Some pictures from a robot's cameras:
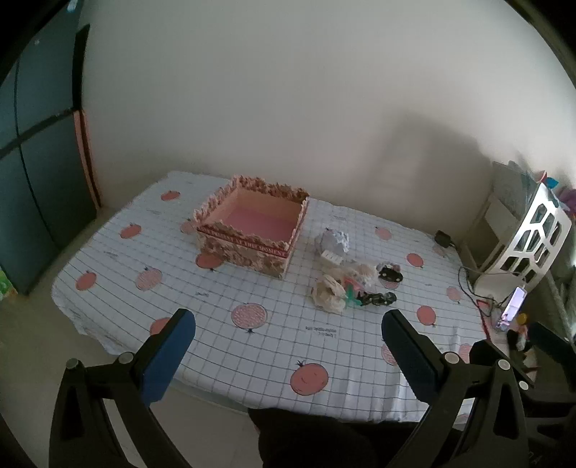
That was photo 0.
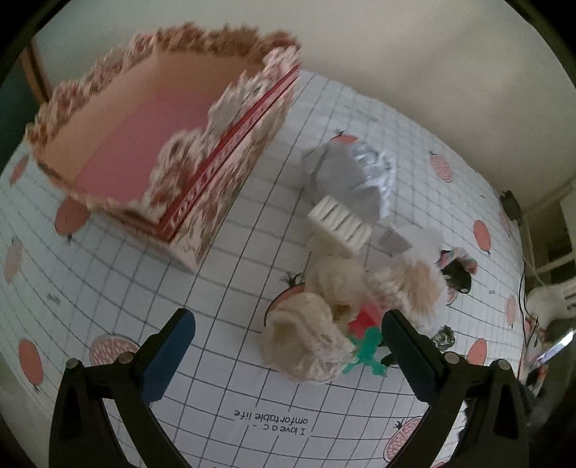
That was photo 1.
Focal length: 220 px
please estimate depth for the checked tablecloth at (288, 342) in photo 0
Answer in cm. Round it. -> 39
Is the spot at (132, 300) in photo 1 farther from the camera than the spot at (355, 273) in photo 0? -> no
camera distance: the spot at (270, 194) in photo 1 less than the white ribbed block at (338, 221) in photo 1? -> no
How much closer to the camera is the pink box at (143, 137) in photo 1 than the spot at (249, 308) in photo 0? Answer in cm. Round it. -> 24
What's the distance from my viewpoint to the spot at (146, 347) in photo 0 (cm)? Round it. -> 7
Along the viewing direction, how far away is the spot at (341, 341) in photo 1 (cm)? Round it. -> 13
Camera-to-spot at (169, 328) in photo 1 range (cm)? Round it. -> 8
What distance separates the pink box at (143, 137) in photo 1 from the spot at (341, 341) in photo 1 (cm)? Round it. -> 28
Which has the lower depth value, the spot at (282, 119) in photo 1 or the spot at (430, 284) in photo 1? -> spot at (430, 284) in photo 1
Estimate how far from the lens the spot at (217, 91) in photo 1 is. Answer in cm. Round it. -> 20
